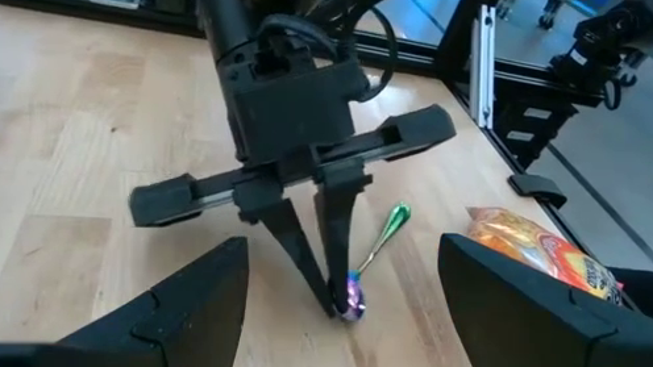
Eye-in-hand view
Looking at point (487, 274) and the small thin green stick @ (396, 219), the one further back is the small thin green stick @ (396, 219).
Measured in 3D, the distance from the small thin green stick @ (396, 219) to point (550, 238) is 10 cm.
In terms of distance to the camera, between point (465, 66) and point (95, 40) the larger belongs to point (465, 66).
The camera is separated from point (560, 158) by 245 cm.
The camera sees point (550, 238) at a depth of 29 cm.
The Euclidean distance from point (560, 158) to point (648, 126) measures 132 cm.
